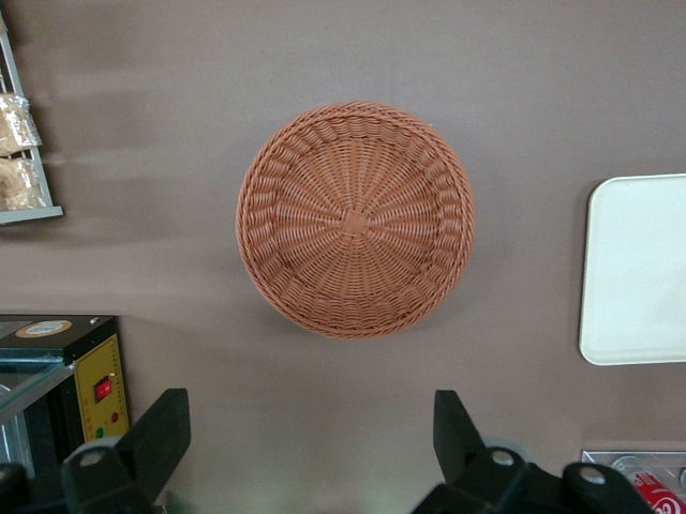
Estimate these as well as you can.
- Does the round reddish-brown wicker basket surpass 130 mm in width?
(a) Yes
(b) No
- (a) Yes
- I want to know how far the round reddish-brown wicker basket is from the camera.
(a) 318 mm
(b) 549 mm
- (b) 549 mm
